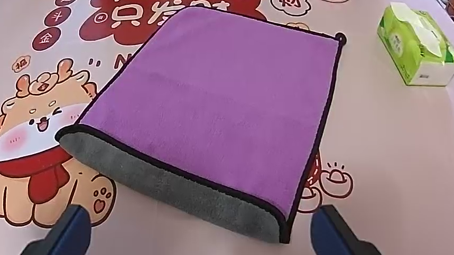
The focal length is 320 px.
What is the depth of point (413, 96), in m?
0.43
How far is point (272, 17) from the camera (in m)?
0.54
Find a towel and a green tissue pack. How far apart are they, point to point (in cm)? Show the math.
Towel: at (212, 122), depth ≈ 40.6 cm
Green tissue pack: at (424, 55), depth ≈ 39.7 cm
Offset in the image plane ≈ 33.7 cm
Depth offset = 40.6 - 39.7 = 0.9 cm
Straight-line distance = sqrt(offset in the image plane^2 + depth offset^2) = sqrt(33.7^2 + 0.9^2) = 33.7 cm
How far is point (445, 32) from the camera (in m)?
0.53
